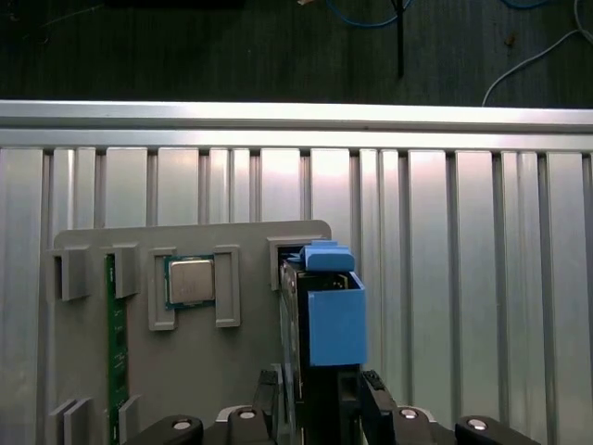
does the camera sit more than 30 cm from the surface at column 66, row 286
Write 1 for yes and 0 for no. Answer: 0
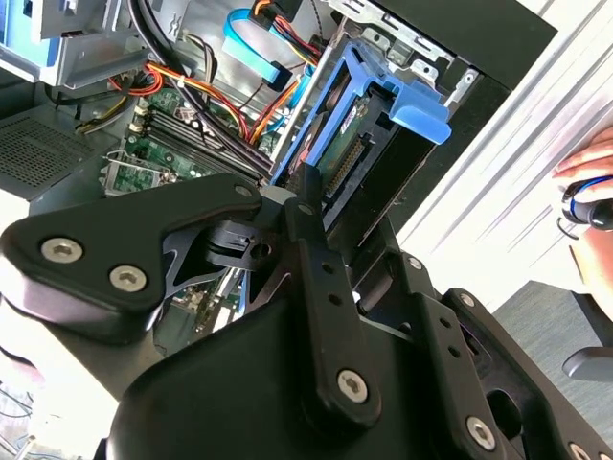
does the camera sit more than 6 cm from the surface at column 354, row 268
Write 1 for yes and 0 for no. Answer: 1
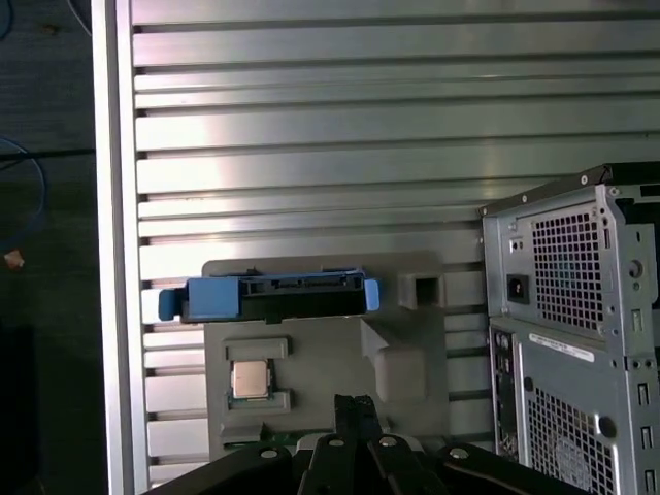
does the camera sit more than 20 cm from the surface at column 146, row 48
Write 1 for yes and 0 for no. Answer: 1
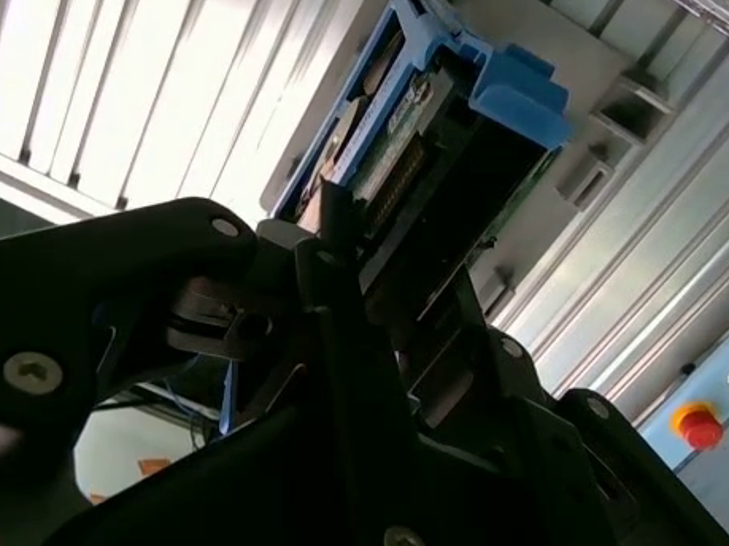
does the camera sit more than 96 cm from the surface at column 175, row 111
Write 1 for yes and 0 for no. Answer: 0
